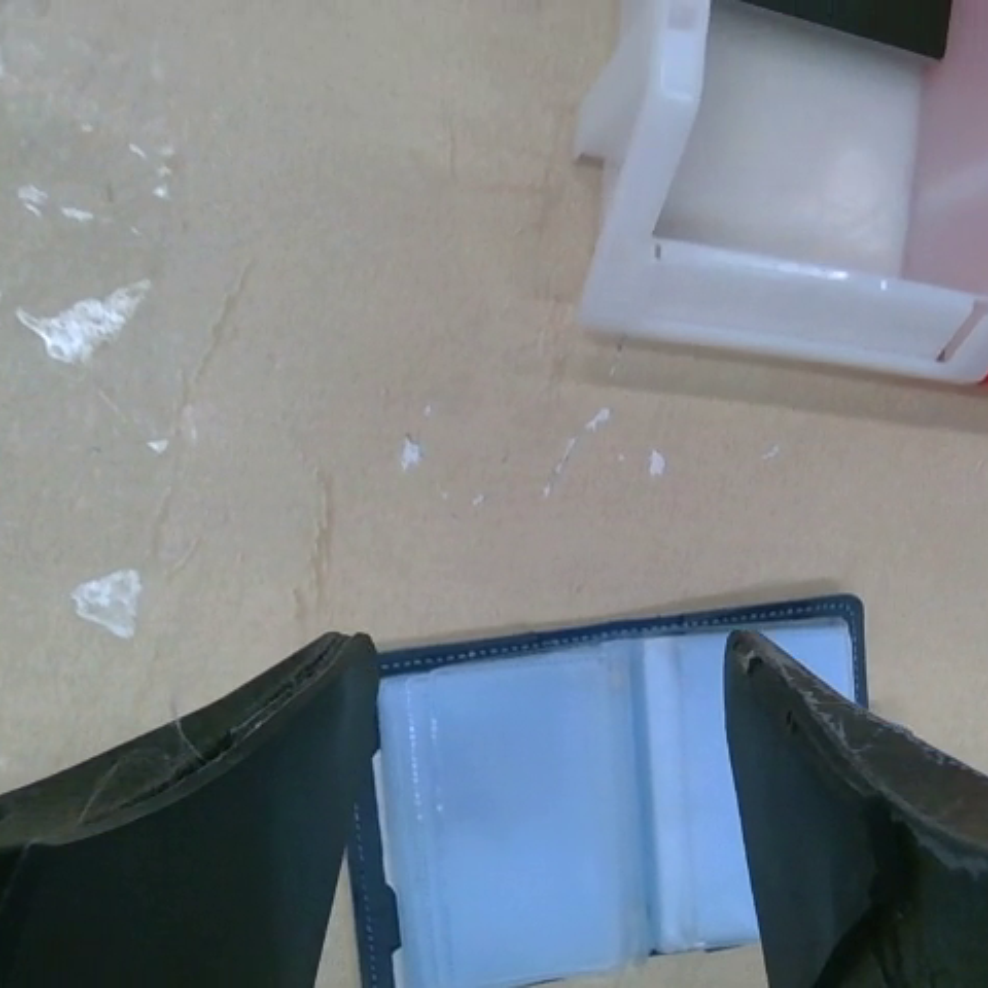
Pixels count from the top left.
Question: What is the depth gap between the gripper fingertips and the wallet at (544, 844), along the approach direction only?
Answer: 1.7 centimeters forward.

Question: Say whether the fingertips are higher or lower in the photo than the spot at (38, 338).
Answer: Lower.

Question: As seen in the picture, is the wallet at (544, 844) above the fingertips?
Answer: No.

